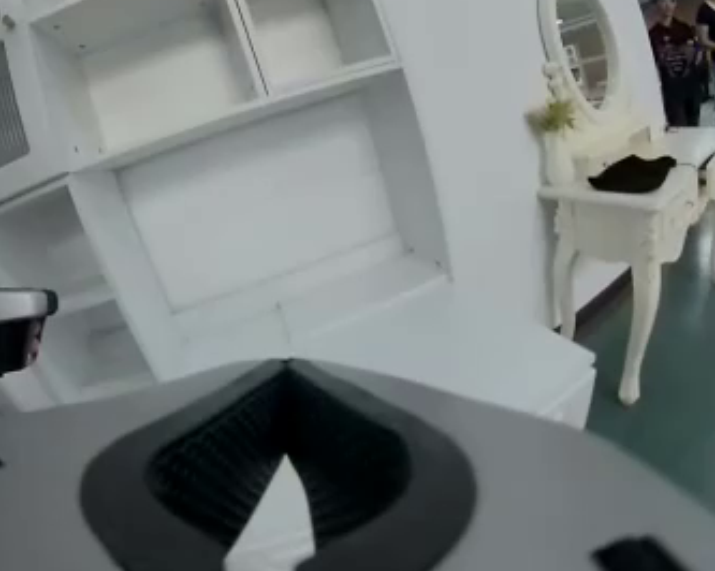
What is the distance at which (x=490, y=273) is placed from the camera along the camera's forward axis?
1.173m

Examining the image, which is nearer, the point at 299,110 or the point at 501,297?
the point at 299,110

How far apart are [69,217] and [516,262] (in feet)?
4.785

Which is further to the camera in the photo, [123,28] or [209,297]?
[209,297]

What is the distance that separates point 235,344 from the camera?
0.762 m

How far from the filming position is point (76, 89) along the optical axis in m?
0.452

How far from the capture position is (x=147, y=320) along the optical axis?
0.621m

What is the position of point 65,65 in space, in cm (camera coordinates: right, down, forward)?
(-61.4, -44.3, 40.5)

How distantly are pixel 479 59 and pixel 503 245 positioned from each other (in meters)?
0.638

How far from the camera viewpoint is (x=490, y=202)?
1066 mm

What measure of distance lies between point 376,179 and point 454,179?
27.2 centimetres

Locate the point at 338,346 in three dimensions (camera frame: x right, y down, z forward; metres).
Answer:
(-0.038, 0.127, 0.690)

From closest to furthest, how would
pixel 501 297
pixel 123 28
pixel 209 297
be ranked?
1. pixel 123 28
2. pixel 209 297
3. pixel 501 297

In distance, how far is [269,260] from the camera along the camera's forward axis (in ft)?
2.797

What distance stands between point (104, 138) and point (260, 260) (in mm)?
523

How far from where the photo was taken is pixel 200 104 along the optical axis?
0.641 meters

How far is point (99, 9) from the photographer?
1.141 feet

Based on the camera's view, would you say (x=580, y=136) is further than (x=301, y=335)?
Yes

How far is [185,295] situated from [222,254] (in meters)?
0.156

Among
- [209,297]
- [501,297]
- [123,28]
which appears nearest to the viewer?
[123,28]

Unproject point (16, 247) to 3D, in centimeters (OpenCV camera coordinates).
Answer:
(-75.7, -3.6, 48.8)

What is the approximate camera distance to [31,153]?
35.8cm

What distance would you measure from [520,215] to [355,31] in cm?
86.1
